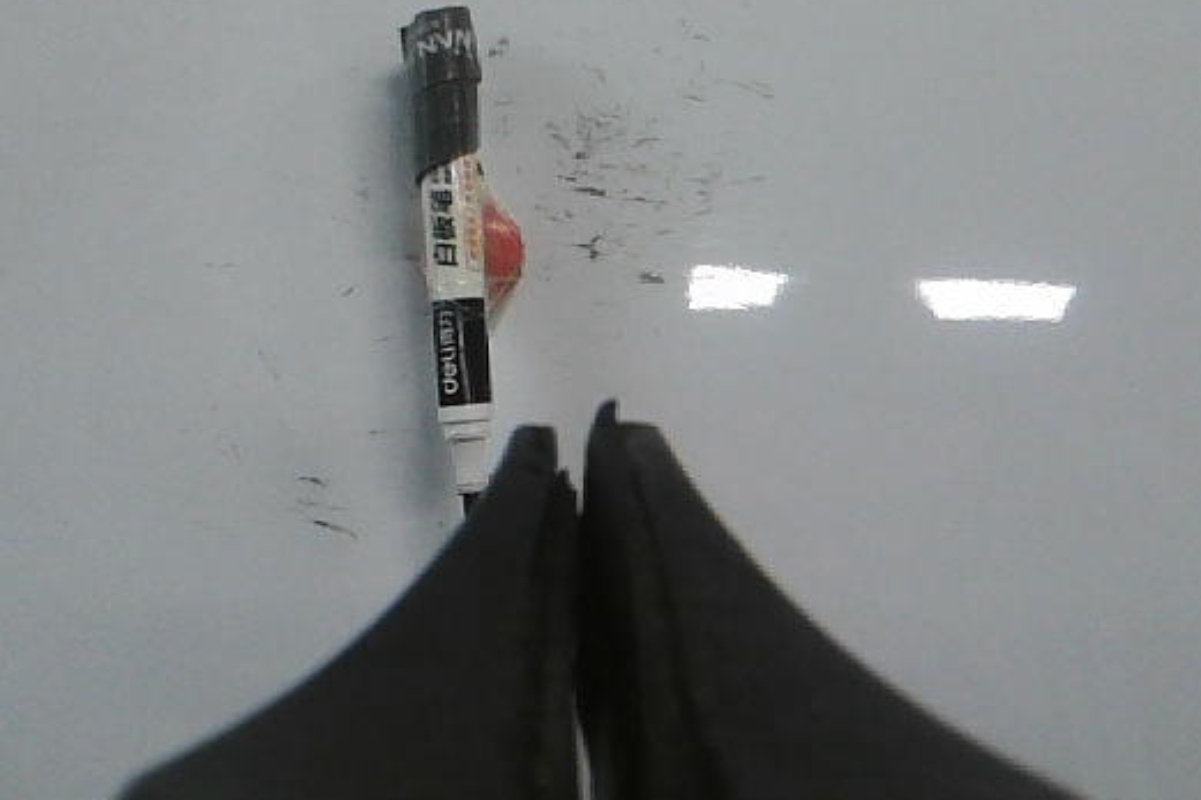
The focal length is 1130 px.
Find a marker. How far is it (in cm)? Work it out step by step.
Pixel: (439, 44)
Endpoints: (425, 261), (487, 254)
Span in the image = sqrt((487 - 425)**2 + (261 - 254)**2) = 62 px
Actual span ~ 1.6 cm
Depth = focal length * actual span / span in the image = 1130 * 1.6 / 62 = 29.2 cm
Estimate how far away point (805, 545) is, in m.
0.313
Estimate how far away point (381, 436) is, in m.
0.322
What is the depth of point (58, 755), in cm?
31.6
